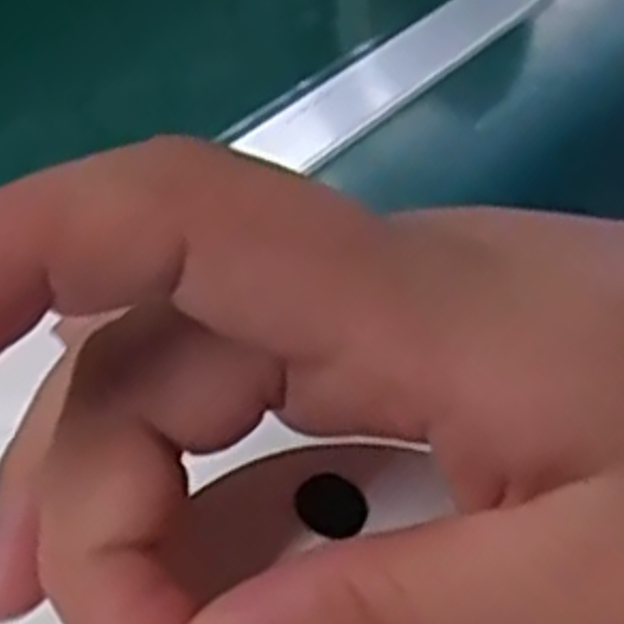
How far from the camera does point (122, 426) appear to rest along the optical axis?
0.148 meters

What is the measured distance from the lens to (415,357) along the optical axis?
0.131 m

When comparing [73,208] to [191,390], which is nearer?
[73,208]

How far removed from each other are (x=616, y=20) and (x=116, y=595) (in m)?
0.535

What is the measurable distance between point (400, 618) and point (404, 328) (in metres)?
0.033

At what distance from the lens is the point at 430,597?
138 mm

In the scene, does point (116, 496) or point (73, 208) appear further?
point (116, 496)

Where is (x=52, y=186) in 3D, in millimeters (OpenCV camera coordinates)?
(-27, -13, 127)

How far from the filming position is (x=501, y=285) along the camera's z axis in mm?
137

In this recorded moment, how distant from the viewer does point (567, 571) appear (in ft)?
0.441

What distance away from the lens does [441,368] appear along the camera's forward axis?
13.1 centimetres

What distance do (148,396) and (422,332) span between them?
3.6 centimetres

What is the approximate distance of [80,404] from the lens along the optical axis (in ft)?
0.497

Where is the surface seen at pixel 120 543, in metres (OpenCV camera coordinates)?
(-0.022, 0.027, 0.147)

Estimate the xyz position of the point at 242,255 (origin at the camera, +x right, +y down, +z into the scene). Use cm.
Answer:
(-0.7, -0.6, 12.8)

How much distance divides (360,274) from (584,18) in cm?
53.5

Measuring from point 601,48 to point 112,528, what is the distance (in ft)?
1.629

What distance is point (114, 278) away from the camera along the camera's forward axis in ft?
0.420

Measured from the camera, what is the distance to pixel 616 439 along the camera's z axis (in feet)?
0.432
